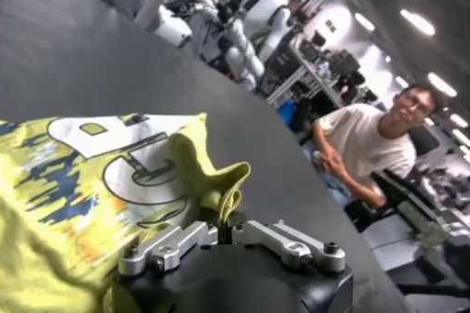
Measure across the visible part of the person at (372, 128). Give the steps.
True size ≈ 44.2 cm
Opposite edges: (344, 107), (415, 161)
Size in the image = sqrt((415 - 344)^2 + (161 - 107)^2) = 89 px
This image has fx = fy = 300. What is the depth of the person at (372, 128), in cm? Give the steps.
Depth = focal length * true size / size in the image = 300 * 44.2 / 89 = 149.0 cm
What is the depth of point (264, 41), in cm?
191.1
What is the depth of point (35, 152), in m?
0.22
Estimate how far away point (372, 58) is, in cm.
579.6
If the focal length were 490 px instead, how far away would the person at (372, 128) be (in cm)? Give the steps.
Depth = focal length * true size / size in the image = 490 * 44.2 / 89 = 243.3 cm
